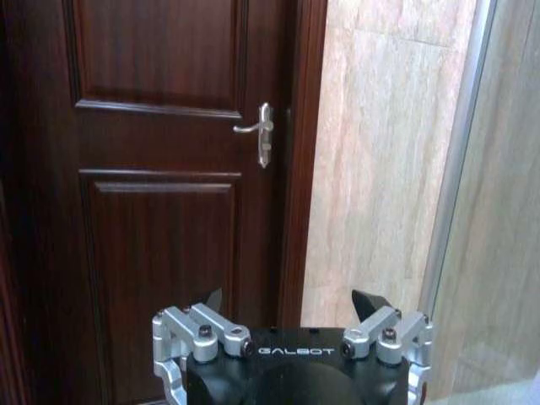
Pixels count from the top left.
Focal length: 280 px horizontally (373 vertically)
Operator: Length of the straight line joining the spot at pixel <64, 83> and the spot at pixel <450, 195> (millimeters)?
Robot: roughly 1191 millimeters
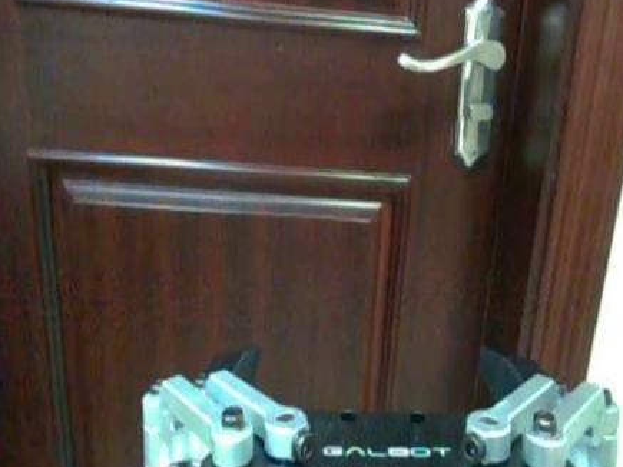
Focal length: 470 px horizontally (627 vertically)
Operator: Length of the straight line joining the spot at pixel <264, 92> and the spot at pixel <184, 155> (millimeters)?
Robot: roughly 111 millimeters
